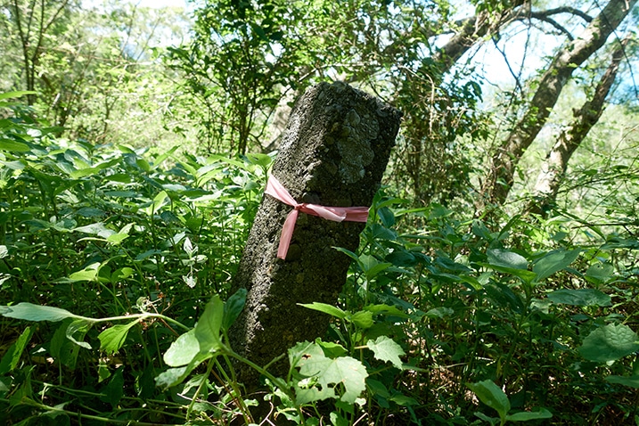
how wide the ribbon tail near (287, 234) is (cm)?
Approximately 2.1 cm
Camera-to-pink ribbon range (cm)?
Approximately 114.7 cm
So how far away from us is the ribbon tail near (287, 234) in this picture (cm)?
Approximately 115.2 cm
The ribbon tail near (287, 234) is how far from the pink ribbon near (308, 210) (cm)?
Approximately 6.1 cm
Please, the length of the ribbon tail near (287, 234) (cm)?
Approximately 9.5 cm
